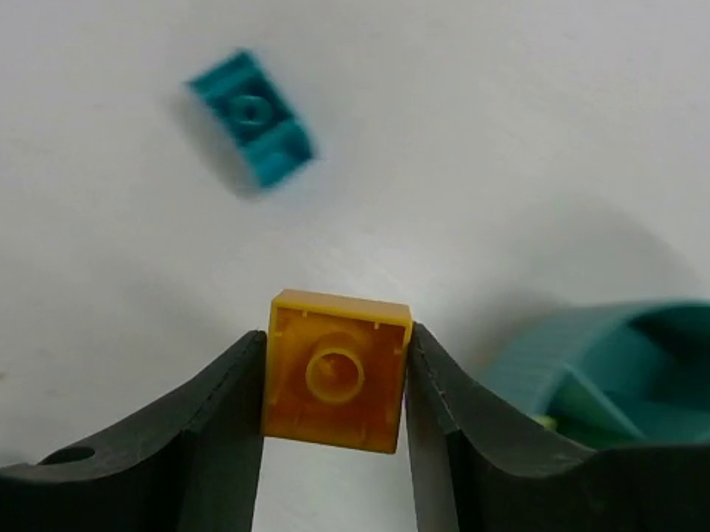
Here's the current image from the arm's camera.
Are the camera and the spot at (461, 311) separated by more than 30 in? Nope.
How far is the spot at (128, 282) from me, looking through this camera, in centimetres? 28.0 cm.
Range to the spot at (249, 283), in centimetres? 28.9 cm.
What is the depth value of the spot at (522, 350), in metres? 0.261 m.
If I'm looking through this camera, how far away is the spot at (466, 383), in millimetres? 102 mm.
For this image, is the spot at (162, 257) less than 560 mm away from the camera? Yep.
